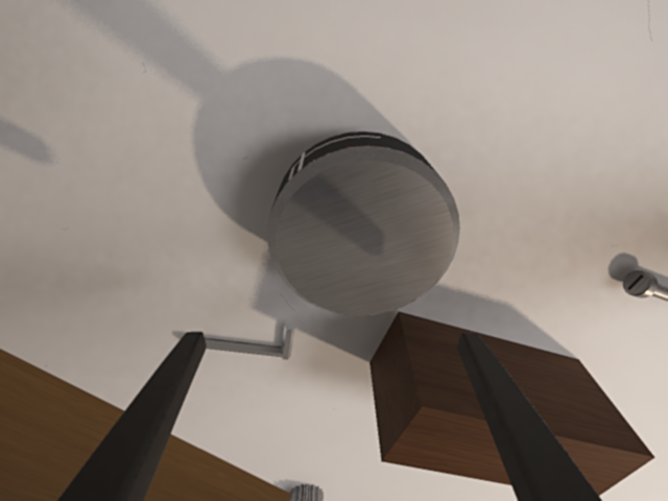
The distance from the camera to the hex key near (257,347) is 22.6 centimetres.
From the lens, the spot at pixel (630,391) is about 25.8 centimetres away.
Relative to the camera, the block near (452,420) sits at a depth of 16.6 centimetres.
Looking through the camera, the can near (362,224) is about 14.7 centimetres away.
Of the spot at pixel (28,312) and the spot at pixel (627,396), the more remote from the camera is the spot at pixel (627,396).
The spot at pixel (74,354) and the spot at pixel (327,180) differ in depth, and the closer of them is the spot at pixel (327,180).
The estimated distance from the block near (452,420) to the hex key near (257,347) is 12.3 centimetres.
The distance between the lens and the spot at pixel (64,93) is 15.2 centimetres.
